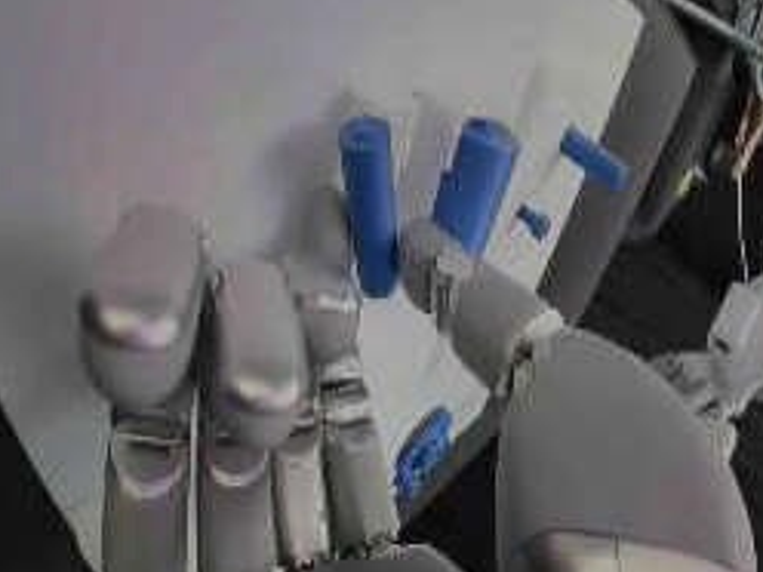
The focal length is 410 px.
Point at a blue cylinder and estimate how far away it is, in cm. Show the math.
Position in the image: (472, 192)
Endpoints: (443, 174), (504, 195)
Size in the image = sqrt((504 - 443)**2 + (195 - 174)**2) = 65 px
Physical size ~ 2.5 cm
Depth = focal length * physical size / size in the image = 410 * 2.5 / 65 = 15.8 cm
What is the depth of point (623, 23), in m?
0.237
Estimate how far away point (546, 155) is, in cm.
24.1
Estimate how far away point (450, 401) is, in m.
0.366
